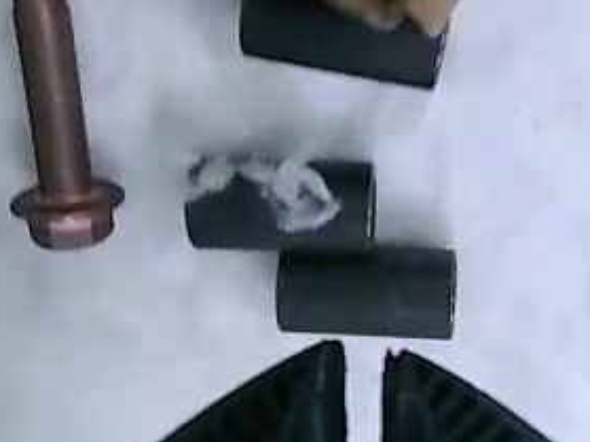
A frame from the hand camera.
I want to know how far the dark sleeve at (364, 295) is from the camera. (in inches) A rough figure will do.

Approx. 7 in

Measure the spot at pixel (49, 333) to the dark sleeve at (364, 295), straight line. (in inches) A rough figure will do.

Approx. 3 in

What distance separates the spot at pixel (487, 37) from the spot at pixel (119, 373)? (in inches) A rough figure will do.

Approx. 4 in

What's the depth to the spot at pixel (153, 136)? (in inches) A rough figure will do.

Approx. 7 in

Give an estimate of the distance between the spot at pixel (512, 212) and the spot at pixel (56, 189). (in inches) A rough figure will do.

Approx. 3 in

